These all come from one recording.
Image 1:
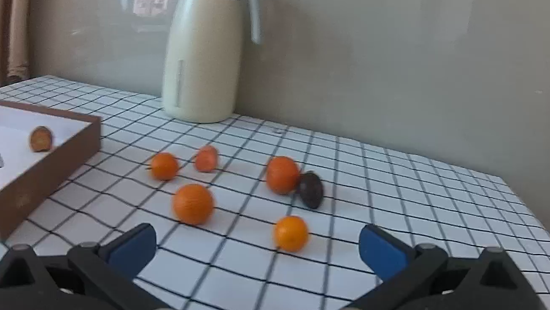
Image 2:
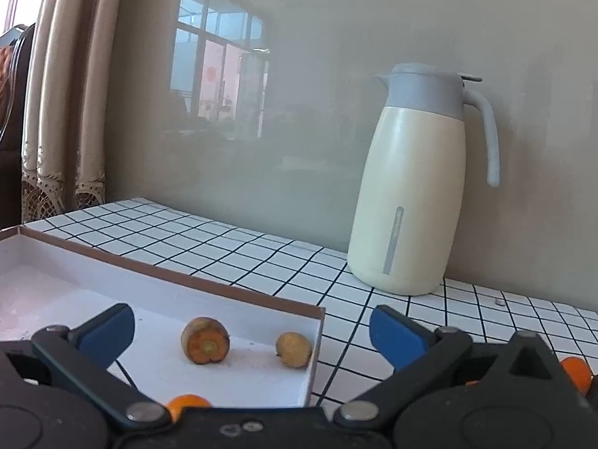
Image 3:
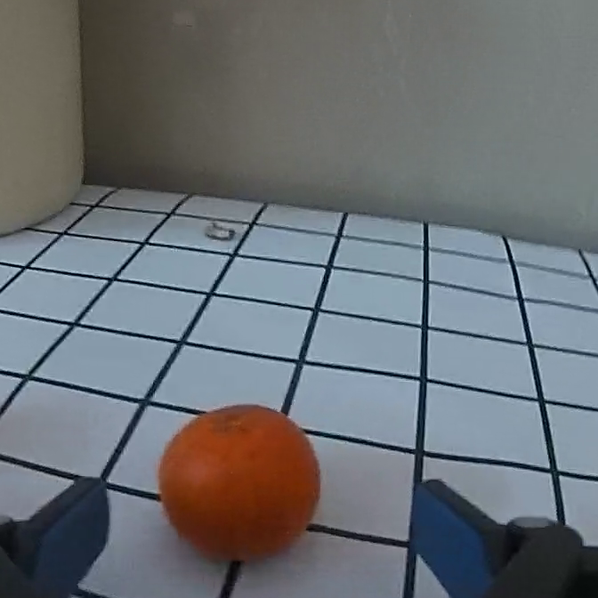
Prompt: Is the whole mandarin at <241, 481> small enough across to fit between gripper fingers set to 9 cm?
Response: yes

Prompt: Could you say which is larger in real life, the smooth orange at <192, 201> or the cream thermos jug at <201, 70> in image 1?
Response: the cream thermos jug

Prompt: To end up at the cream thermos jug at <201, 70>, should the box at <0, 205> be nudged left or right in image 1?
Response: right

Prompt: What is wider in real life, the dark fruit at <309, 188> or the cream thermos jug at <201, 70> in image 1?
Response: the cream thermos jug

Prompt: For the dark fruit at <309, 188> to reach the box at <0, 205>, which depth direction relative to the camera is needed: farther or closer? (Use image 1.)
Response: closer

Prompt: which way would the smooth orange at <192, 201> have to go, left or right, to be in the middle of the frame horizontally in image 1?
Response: right

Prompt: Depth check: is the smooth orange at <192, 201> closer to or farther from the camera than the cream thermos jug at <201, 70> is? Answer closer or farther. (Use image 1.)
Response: closer

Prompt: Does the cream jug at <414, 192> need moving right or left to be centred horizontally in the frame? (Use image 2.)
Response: left

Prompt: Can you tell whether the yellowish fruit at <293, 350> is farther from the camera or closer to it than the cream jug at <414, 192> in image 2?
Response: closer

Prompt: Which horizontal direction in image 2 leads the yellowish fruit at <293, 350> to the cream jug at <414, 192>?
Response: right

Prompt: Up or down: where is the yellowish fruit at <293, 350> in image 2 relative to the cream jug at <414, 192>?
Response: down

